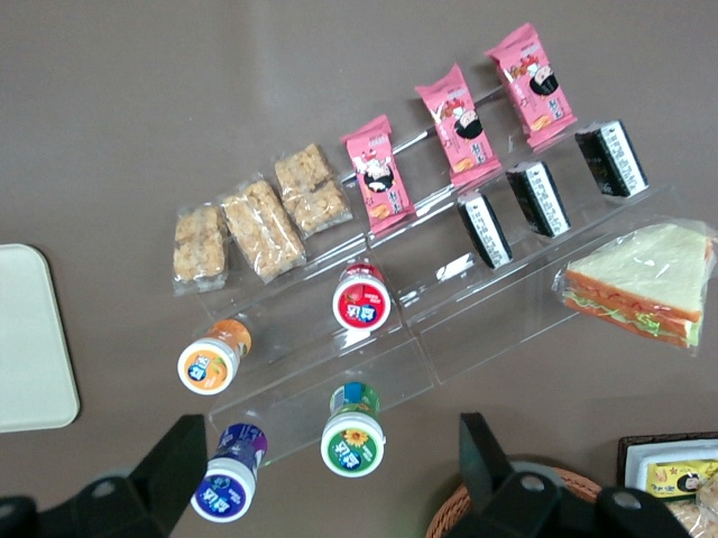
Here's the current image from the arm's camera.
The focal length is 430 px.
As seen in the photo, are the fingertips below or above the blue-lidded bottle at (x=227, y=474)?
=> Above
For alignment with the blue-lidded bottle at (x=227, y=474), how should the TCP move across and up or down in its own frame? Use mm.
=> Left by 112mm; down by 155mm
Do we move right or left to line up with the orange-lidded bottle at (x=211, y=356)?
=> Left
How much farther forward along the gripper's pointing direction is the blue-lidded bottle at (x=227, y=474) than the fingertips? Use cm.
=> ~20.4cm
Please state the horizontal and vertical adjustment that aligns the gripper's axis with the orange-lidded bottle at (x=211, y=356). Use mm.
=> Left by 141mm; down by 66mm
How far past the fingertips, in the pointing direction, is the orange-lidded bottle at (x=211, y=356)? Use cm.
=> ~25.9cm
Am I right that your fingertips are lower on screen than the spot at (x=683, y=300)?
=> Yes
